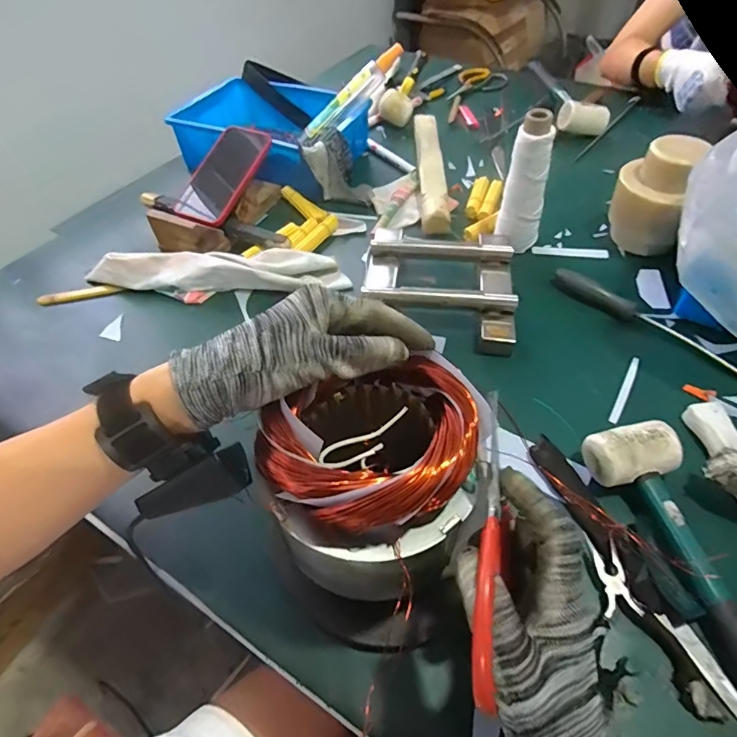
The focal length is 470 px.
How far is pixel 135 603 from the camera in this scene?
1062 mm

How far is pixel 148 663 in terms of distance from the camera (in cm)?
102.4

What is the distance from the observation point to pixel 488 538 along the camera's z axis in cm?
25.1

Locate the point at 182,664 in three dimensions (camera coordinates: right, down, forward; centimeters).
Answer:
(-40.2, 63.9, 102.2)

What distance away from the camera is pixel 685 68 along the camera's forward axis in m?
0.798

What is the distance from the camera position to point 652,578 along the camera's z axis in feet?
1.206

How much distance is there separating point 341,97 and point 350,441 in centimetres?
65.5

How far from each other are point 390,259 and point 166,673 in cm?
100.6

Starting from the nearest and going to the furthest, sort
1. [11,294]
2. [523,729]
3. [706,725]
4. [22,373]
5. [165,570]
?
[523,729] < [706,725] < [165,570] < [22,373] < [11,294]

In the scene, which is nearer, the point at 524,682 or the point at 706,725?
the point at 524,682

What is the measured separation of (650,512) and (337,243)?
501mm

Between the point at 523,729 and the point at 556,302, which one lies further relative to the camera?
the point at 556,302

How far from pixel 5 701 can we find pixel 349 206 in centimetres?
118.7

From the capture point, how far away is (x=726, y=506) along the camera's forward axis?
16.36 inches

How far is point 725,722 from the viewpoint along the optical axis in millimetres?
315

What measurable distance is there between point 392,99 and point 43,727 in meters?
1.015

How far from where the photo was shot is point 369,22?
156.1 centimetres

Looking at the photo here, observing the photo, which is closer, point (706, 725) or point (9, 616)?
point (706, 725)

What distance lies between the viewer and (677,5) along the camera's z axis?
0.925m

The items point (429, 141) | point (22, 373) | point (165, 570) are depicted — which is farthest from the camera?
point (429, 141)

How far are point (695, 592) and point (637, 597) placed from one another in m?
0.041

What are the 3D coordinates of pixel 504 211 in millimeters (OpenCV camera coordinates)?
(176, -204, 614)

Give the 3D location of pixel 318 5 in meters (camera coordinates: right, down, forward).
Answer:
(-0.149, -1.086, 1.417)
